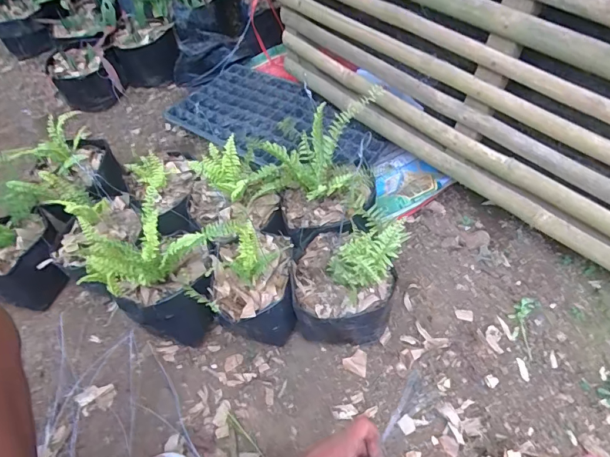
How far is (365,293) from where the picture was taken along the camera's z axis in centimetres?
59.9

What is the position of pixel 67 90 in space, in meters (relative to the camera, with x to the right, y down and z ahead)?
(-0.636, -0.371, 1.131)

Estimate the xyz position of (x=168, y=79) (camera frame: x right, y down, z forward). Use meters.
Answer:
(-0.405, -0.444, 1.255)

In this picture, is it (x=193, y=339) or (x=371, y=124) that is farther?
(x=371, y=124)

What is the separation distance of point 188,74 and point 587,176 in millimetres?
1057

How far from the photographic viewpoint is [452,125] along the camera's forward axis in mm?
773

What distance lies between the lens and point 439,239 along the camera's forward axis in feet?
2.624

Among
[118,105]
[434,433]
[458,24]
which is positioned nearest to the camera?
[434,433]

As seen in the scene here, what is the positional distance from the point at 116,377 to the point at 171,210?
0.958ft

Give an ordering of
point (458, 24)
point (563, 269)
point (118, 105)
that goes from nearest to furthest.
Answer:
point (458, 24) → point (563, 269) → point (118, 105)

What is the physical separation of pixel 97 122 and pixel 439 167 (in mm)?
925

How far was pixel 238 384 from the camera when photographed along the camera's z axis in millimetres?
668

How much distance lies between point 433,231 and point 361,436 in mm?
461

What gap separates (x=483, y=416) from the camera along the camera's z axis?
24.22 inches

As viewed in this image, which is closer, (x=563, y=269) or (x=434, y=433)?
(x=434, y=433)

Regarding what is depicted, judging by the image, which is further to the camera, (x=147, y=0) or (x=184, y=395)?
(x=147, y=0)

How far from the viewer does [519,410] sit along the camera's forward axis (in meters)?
0.623

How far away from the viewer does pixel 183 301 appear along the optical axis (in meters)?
0.640

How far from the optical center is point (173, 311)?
0.643m

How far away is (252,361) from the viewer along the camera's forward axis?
0.684 meters

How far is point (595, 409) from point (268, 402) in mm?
487

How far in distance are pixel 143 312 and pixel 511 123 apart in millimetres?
668

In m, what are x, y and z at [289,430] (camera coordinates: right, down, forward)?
(-0.023, 0.293, 0.613)
